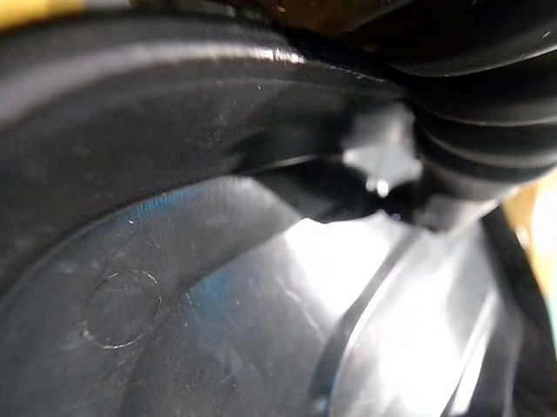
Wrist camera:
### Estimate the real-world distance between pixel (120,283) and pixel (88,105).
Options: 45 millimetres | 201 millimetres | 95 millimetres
45 millimetres

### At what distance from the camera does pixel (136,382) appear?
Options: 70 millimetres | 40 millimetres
70 millimetres

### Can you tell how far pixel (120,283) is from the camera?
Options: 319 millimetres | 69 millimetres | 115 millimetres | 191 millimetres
69 millimetres

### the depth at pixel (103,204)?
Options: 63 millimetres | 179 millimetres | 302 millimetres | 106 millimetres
63 millimetres

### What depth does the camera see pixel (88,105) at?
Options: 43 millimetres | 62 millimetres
43 millimetres

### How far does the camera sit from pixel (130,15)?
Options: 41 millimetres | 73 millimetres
41 millimetres

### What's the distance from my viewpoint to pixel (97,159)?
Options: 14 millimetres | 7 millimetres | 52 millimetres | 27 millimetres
52 millimetres

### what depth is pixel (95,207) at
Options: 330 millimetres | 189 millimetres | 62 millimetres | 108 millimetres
62 millimetres

